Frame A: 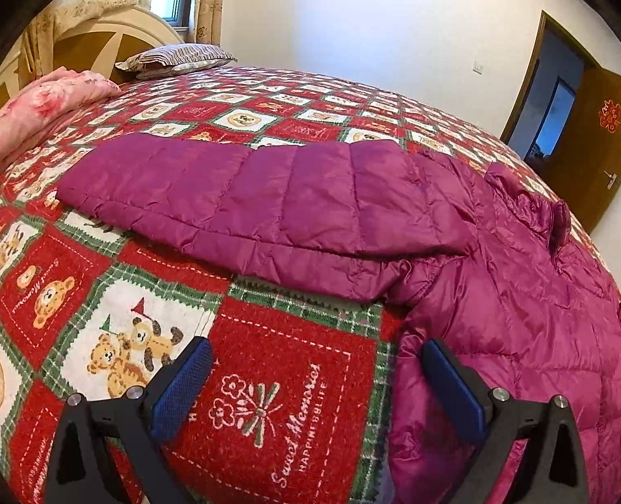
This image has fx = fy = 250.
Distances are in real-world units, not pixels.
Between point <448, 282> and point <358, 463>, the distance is 9.4 cm.
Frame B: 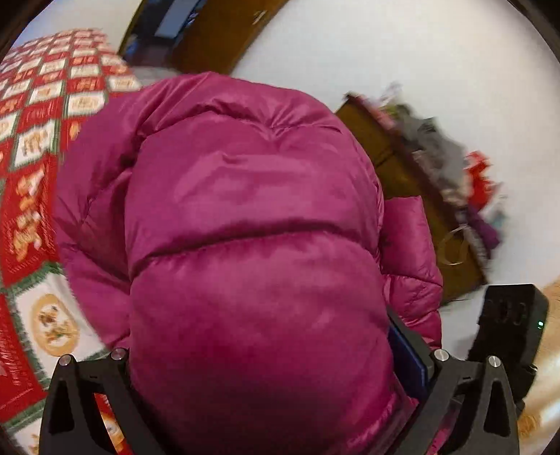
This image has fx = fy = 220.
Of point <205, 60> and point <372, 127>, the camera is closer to point <372, 127>.
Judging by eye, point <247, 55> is 161.2 cm from the camera.
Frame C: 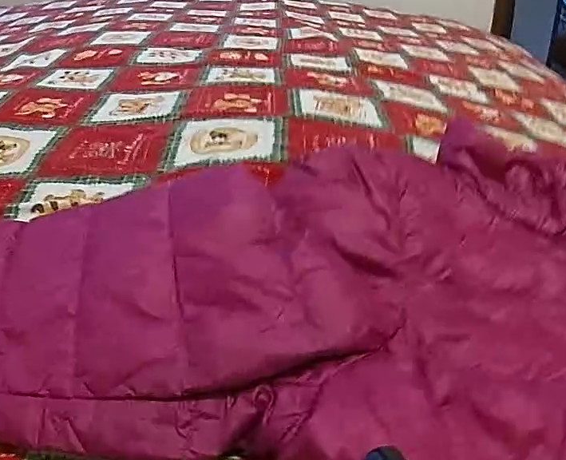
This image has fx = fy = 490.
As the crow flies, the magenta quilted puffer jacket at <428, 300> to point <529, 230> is 13.5 cm.
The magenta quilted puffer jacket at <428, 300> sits 21.5 cm from the camera.
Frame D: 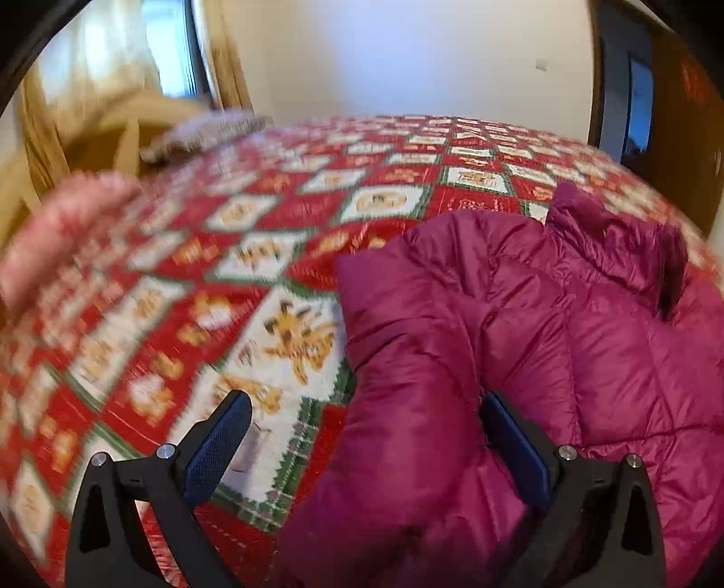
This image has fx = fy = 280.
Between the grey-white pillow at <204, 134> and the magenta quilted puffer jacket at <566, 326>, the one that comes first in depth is the magenta quilted puffer jacket.
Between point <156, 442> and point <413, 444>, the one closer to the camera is point <413, 444>.
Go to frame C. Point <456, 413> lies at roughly 16.8 cm from the camera.
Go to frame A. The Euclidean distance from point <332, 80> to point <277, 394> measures 110.5 cm.
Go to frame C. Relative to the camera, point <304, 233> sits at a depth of 21.7 cm.
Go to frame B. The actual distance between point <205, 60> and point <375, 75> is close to 173.0 cm.
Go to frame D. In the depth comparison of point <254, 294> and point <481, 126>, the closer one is point <254, 294>.
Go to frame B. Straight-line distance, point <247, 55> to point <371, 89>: 119.8 cm.
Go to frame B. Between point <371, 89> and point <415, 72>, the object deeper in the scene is point <371, 89>.
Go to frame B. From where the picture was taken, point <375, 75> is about 116.2 cm away.
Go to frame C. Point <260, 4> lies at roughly 97.8 cm from the camera.
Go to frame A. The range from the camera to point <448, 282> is 11.3 cm.
